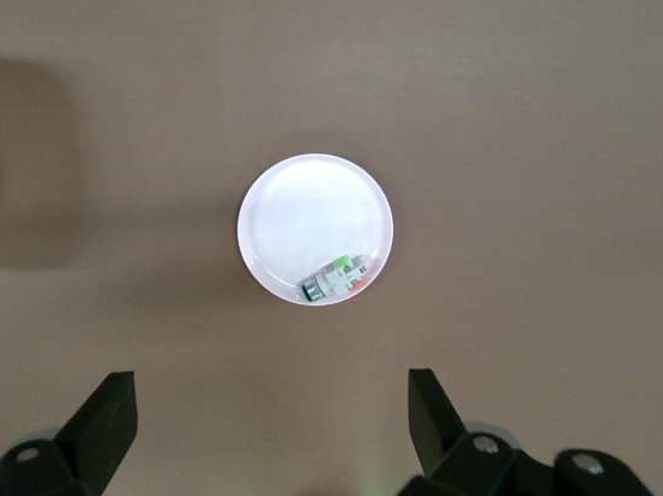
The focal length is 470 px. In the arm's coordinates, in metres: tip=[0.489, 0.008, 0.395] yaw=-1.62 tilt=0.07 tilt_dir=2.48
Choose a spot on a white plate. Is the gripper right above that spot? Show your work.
White plate: pixel (301, 209)
Going straight down, the gripper lands at: (303, 203)
Gap right in the picture ≈ -0.002 m
Gap up in the picture ≈ -0.007 m
Picture right, in the arm's axes = (cos(yaw), sin(yaw)) = (cos(-1.62), sin(-1.62)) = (-0.049, -0.999)
Picture up, in the arm's axes = (-sin(yaw), cos(yaw)) = (0.999, -0.049)
Move = gap right × picture right + gap up × picture up = -0.002 × (-0.049, -0.999) + (-0.007) × (0.999, -0.049) = (-0.007, 0.002) m
Goal = tip + move = (0.489, 0.008) + (-0.007, 0.002) = (0.482, 0.010) m
Distance to move = √((-0.007)² + 0.002²) = 0.007 m
Lined up (within 0.02 m)? 0.007 < 0.02, so yes
